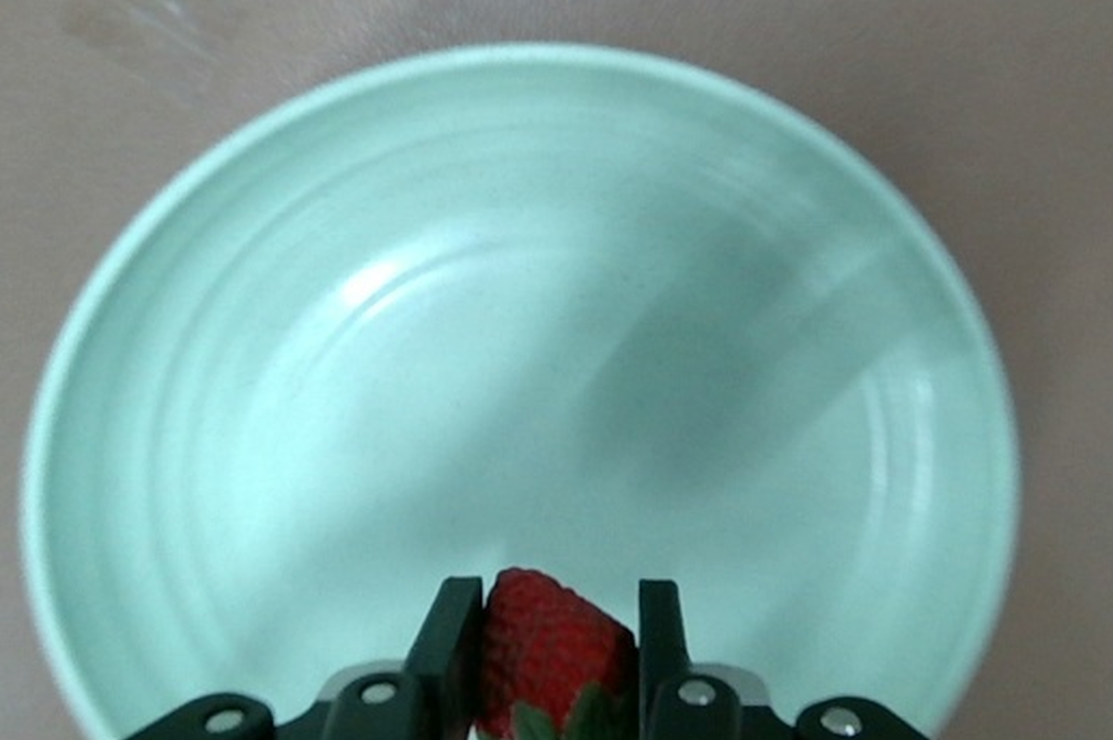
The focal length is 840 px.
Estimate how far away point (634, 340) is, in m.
0.182
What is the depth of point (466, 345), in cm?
17.9
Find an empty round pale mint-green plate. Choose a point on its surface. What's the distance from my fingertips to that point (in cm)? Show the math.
Where the fingertips would meet: pixel (557, 627), depth ≈ 16.4 cm
Empty round pale mint-green plate: pixel (194, 325), depth ≈ 16.6 cm
Ahead = object depth − fingertip depth = 16.6 − 16.4 = 0.2 cm
Right of the fingertips ≈ -7.2 cm
Down from the fingertips ≈ -6.0 cm
Straight-line distance = √(ahead² + right² + down²) = √(0.2² + (-7.2)² + (-6.0)²) = 9.4 cm
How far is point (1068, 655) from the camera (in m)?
0.218
